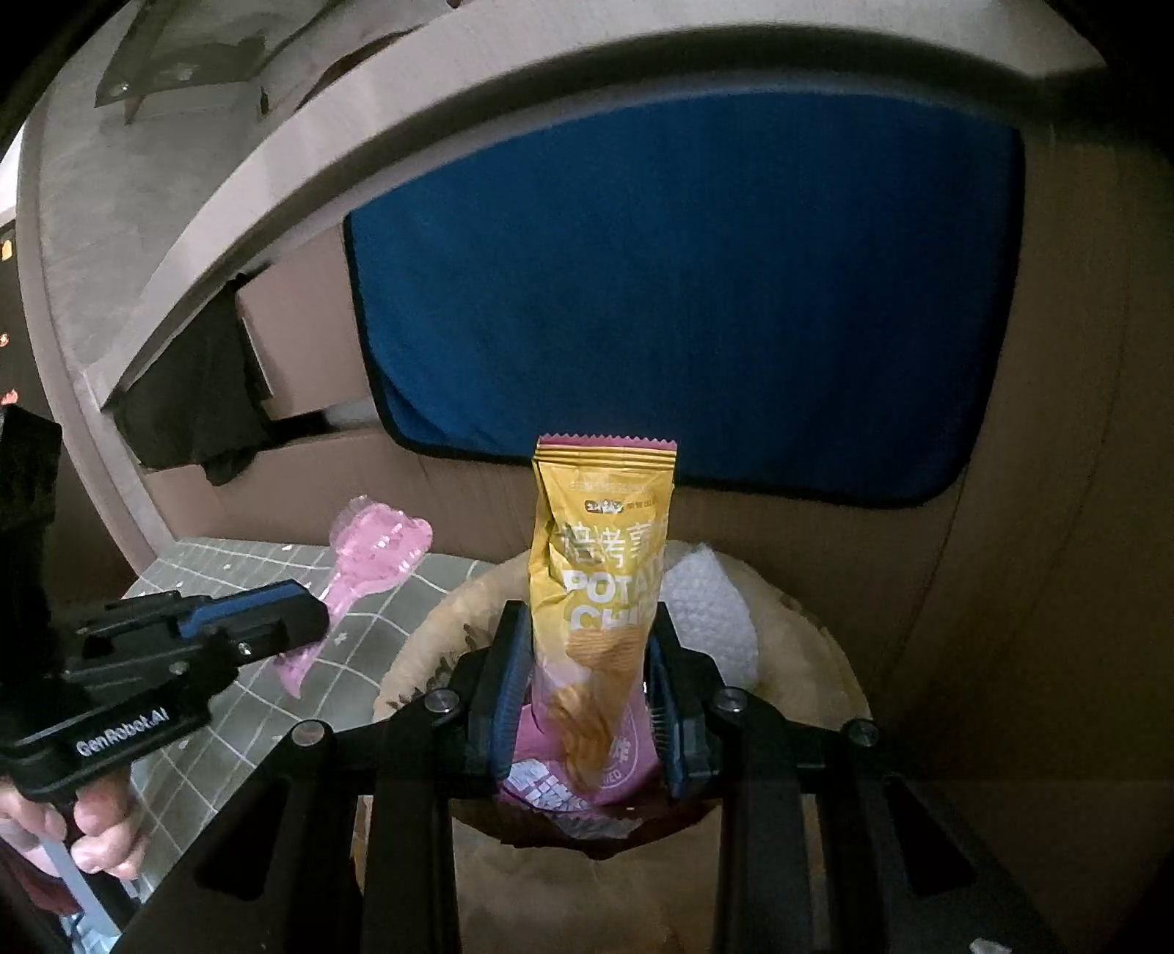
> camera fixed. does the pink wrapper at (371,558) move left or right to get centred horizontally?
Right.
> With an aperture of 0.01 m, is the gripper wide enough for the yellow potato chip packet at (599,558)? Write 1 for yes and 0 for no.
0
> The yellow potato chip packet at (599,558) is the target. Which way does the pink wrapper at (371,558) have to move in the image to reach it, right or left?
Right.
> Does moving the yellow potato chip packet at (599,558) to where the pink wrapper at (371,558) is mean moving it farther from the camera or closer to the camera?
Farther.
